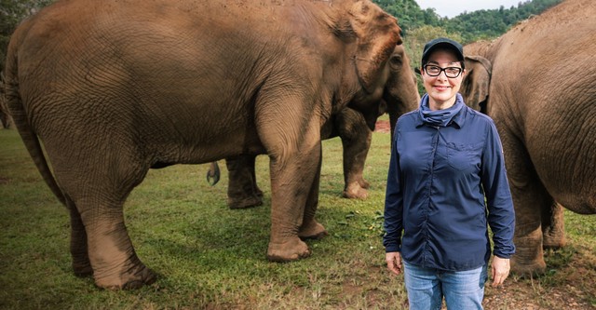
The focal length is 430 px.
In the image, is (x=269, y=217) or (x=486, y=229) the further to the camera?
(x=269, y=217)

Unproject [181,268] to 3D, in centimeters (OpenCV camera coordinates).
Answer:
(-100, 97, 366)

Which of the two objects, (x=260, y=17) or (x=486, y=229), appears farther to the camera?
(x=260, y=17)

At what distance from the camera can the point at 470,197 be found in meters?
1.72

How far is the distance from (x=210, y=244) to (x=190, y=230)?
0.57 m

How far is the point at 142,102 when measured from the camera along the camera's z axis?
3236 mm

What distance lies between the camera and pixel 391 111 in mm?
4945

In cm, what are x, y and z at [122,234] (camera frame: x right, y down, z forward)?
(-136, 61, 331)

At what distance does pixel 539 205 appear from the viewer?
11.0 ft

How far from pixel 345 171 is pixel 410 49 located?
113 feet

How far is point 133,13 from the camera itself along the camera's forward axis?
319cm

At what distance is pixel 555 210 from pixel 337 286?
2206 millimetres

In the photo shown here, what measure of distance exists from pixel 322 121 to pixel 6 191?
5.95m

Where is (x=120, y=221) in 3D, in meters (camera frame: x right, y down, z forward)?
(-1.38, 0.51, 3.32)

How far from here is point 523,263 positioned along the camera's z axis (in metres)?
3.34

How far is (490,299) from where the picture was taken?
300cm

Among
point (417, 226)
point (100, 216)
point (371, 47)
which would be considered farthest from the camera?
point (371, 47)

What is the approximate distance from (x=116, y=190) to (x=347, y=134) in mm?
3646

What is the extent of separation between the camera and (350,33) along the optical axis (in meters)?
4.08

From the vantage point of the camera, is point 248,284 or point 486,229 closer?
point 486,229

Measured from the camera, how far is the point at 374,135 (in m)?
16.0

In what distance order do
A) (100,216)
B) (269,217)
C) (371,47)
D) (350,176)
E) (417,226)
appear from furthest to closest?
(350,176), (269,217), (371,47), (100,216), (417,226)

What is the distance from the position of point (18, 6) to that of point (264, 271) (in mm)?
14775
